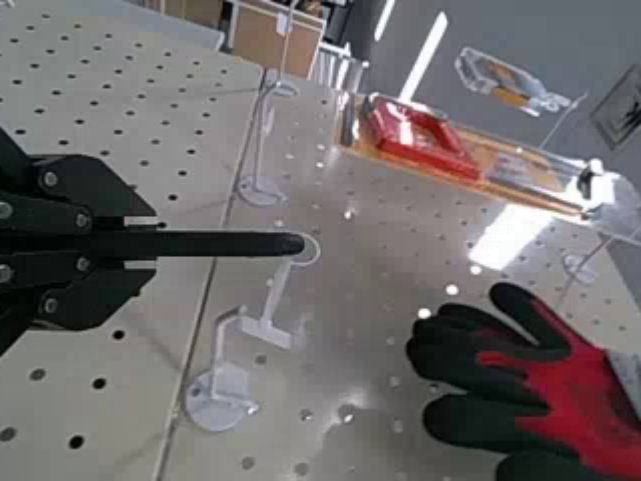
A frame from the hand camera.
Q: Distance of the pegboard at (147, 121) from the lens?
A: 37 centimeters
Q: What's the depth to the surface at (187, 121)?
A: 39 centimeters
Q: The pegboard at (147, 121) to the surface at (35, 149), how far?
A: 9 centimeters
